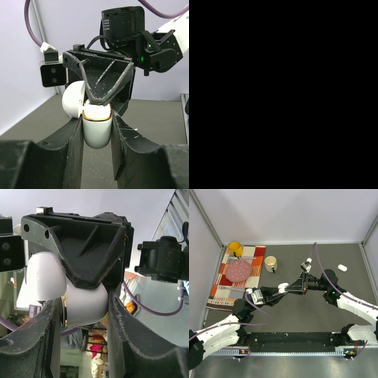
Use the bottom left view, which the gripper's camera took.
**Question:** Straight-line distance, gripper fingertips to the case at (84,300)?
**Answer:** Approximately 19 millimetres.

